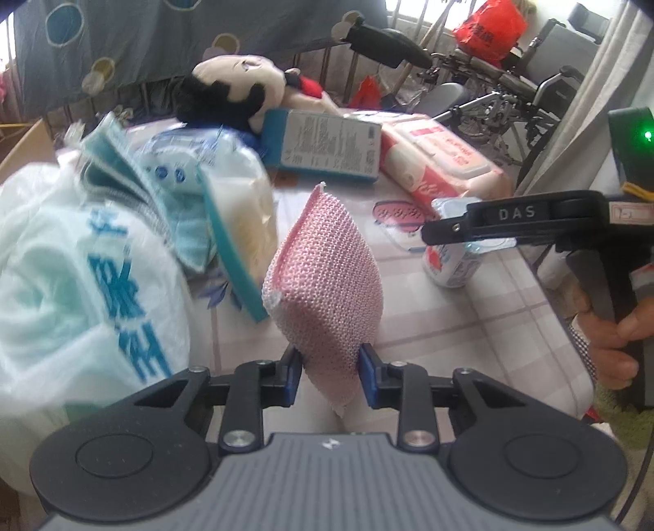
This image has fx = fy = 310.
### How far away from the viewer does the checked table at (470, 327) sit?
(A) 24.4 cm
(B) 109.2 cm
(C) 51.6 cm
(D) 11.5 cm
A

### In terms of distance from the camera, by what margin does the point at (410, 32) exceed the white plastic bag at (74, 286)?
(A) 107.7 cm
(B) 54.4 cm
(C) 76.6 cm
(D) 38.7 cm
A

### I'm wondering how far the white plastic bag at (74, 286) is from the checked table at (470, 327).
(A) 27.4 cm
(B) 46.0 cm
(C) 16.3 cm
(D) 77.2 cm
A

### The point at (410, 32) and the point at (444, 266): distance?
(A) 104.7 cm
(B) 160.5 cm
B

